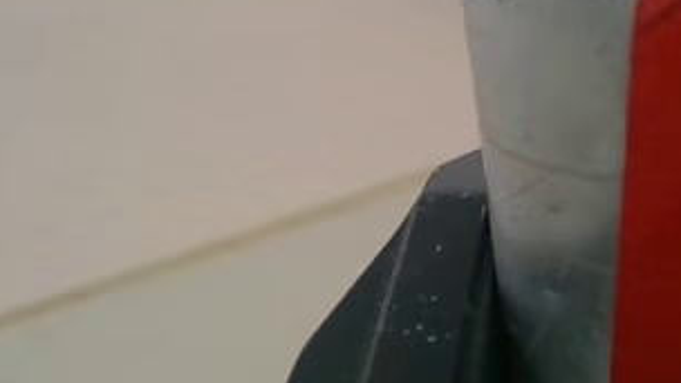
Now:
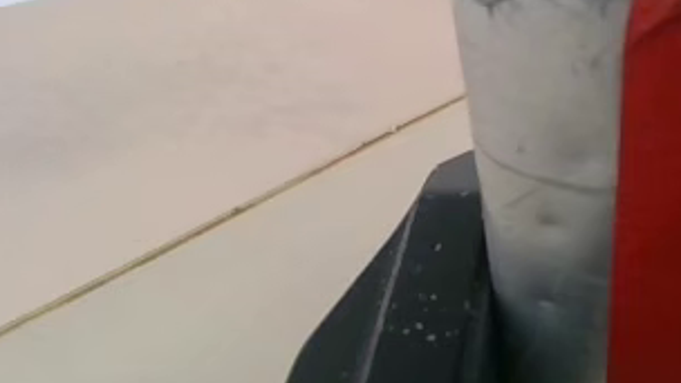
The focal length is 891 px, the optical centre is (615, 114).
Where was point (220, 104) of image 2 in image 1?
out of view
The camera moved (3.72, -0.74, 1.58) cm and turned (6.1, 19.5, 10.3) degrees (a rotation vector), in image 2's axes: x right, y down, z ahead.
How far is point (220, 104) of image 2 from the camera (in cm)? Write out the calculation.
In image 1: out of view, so can't triangulate
Depth by eye ≈ 43.2 cm
